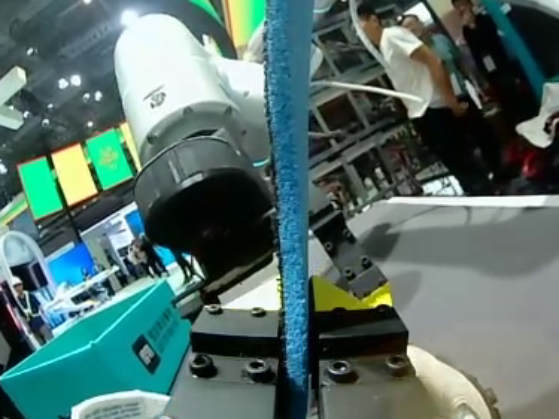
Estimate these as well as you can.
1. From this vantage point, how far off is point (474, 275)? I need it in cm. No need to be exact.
32 cm
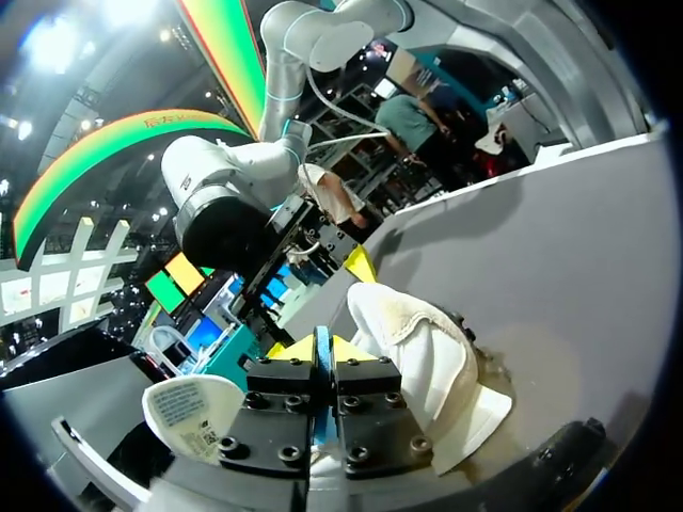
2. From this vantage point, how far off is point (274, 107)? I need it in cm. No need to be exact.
47 cm
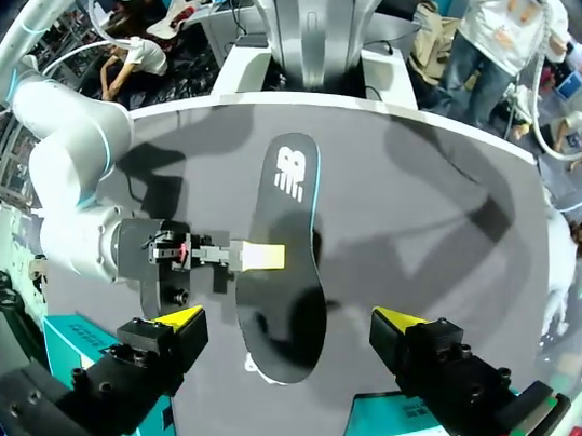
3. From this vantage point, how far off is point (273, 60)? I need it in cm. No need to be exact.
84 cm
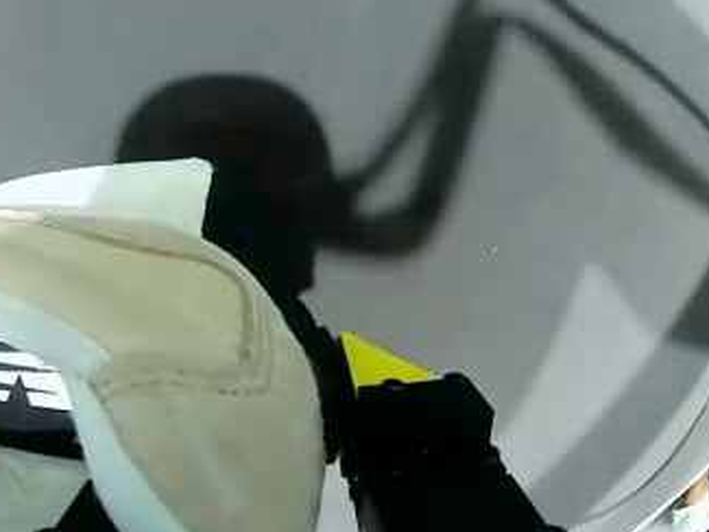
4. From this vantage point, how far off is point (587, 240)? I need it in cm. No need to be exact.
20 cm
